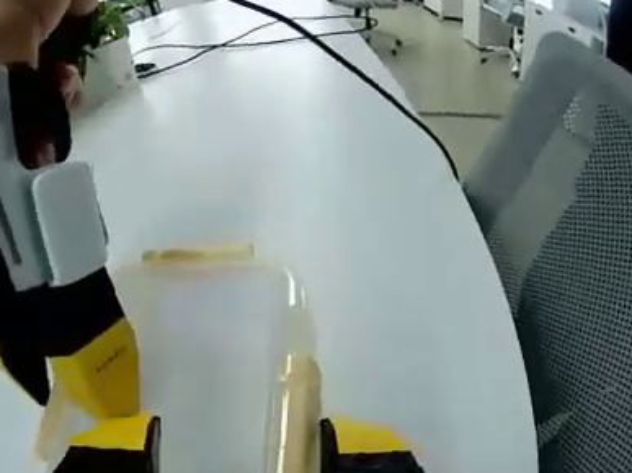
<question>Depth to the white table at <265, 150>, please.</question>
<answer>14.0 in</answer>
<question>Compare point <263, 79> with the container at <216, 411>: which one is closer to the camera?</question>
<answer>The container at <216, 411></answer>
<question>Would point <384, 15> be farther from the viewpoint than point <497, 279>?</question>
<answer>Yes</answer>
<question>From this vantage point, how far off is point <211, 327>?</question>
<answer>8.6 in</answer>
